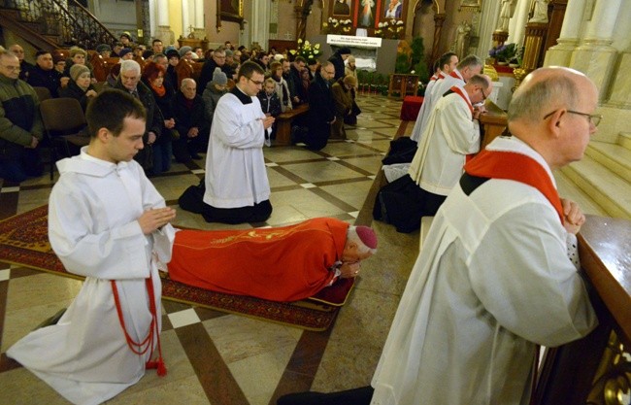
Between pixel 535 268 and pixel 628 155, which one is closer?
pixel 535 268

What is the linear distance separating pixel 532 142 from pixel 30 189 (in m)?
5.66

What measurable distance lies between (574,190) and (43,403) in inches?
177

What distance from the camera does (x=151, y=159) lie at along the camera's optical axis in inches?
229

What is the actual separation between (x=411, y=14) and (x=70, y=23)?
13438mm

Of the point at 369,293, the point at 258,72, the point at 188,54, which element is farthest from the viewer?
the point at 188,54

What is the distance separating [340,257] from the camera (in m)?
3.06

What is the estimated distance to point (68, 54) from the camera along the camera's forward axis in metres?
9.28

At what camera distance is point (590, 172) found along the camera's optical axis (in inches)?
163

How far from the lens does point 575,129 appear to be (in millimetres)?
1234

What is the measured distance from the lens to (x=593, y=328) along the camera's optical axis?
1.14 meters

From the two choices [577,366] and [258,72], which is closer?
[577,366]

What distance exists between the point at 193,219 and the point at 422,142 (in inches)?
103

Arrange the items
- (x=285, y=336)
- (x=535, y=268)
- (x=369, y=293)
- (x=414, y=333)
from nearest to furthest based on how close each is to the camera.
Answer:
1. (x=535, y=268)
2. (x=414, y=333)
3. (x=285, y=336)
4. (x=369, y=293)

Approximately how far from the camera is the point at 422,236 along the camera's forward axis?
3.74 metres

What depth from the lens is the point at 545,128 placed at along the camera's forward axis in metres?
1.26

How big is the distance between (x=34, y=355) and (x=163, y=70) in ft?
17.3

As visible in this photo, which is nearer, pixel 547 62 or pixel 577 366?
pixel 577 366

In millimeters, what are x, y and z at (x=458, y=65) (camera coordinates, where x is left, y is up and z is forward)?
(-1682, 1608, 4977)

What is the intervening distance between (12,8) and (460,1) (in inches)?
633

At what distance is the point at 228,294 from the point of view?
3.18m

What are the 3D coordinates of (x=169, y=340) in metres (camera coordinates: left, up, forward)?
(0.93, -0.87, 2.68)

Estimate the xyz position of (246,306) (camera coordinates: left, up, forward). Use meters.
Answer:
(0.50, -0.75, 3.07)
